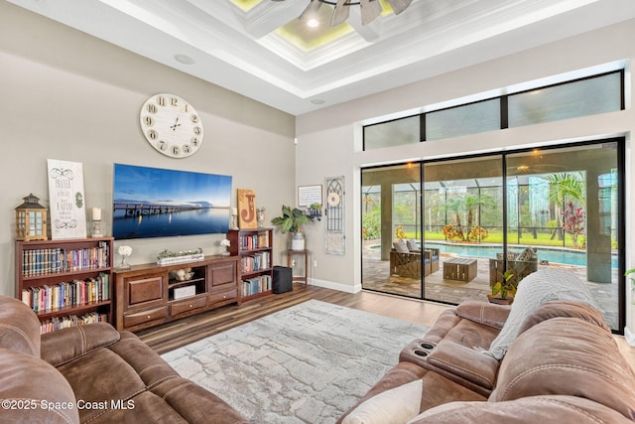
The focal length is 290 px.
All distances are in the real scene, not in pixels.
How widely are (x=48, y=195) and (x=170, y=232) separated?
1.34 m

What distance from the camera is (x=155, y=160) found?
4.00 m

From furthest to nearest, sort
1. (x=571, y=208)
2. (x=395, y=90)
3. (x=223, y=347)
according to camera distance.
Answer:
(x=395, y=90), (x=571, y=208), (x=223, y=347)

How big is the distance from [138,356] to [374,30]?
4135 millimetres

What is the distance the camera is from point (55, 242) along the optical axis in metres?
2.93

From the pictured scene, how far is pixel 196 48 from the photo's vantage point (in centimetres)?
358

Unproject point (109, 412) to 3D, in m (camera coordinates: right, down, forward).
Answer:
(-0.95, 0.92, 1.32)

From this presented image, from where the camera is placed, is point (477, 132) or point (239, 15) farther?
point (477, 132)

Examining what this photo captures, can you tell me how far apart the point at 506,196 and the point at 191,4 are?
4.64 metres

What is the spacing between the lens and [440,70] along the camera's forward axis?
13.6 feet

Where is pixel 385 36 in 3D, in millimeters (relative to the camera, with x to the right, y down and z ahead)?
(905, -2338, 3828)

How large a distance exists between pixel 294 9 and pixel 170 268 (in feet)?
11.2

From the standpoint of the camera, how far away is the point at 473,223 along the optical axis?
14.2 feet

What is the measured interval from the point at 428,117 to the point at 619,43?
2.17 meters

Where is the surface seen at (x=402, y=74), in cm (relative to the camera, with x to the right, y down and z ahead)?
(126, -203, 427)

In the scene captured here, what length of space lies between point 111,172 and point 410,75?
14.1ft

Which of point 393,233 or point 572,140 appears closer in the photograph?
point 572,140

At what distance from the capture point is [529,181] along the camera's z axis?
3.90m

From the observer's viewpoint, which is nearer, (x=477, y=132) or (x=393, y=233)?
(x=477, y=132)

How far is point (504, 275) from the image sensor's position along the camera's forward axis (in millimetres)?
3914

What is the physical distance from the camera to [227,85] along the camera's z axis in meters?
4.70

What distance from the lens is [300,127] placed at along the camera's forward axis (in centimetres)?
605

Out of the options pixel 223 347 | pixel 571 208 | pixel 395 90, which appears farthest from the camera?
pixel 395 90
